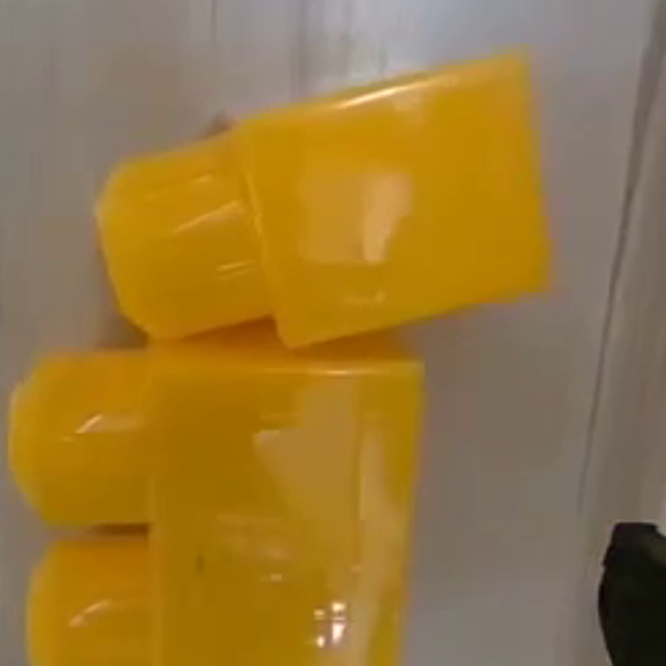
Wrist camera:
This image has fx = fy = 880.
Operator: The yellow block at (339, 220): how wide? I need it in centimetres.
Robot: I'd estimate 3.0 cm.
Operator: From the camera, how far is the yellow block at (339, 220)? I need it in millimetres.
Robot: I'd estimate 114 mm.
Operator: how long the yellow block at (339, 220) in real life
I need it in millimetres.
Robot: close to 58 mm
